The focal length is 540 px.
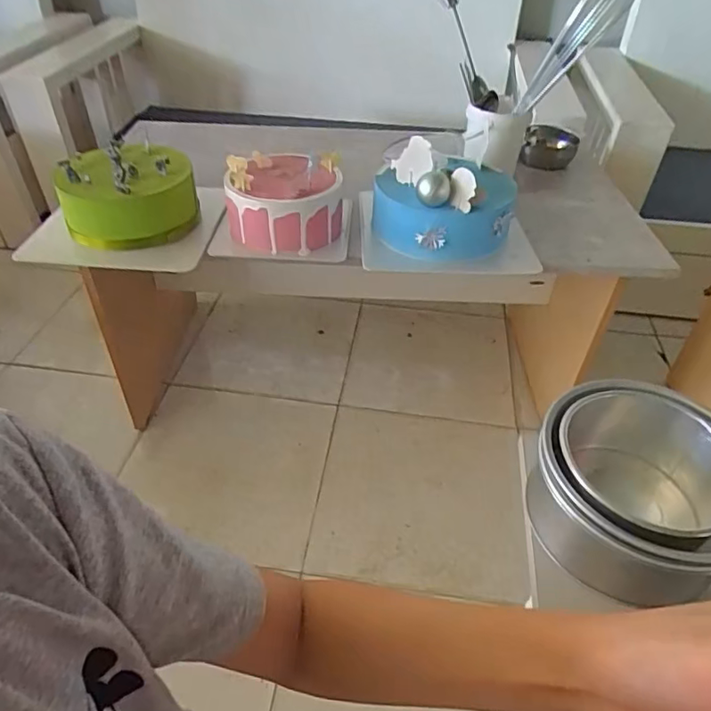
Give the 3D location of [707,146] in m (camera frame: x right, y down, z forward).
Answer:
(1.029, -0.610, 1.589)

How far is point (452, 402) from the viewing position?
1.275 metres

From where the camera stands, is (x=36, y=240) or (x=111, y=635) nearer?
(x=111, y=635)

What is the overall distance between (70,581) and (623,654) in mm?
217

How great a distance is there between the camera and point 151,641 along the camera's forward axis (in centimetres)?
26.4

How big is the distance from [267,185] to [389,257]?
0.696 feet

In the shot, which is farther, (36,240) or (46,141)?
(46,141)

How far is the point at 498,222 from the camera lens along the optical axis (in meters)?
0.787

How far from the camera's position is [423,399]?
1.271 m

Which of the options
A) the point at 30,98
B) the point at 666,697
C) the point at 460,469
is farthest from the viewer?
the point at 30,98

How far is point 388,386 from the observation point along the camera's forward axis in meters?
1.300

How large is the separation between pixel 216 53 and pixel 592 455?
1.749 m

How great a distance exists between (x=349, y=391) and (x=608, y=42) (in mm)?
1251

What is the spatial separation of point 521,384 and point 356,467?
17.74 inches

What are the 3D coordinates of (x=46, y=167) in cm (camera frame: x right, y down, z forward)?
(-80.2, -49.0, 141.4)

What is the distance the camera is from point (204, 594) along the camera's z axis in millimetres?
278

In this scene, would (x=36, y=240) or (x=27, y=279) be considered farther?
(x=27, y=279)

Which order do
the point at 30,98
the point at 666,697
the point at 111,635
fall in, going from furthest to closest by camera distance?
the point at 30,98 → the point at 111,635 → the point at 666,697

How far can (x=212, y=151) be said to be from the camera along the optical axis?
4.058 feet

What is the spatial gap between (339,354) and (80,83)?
102.3cm

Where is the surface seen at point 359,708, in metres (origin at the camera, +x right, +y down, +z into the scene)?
(0.006, 0.497, 0.766)

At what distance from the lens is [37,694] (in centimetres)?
20.3

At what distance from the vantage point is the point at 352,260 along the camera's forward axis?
2.679 feet
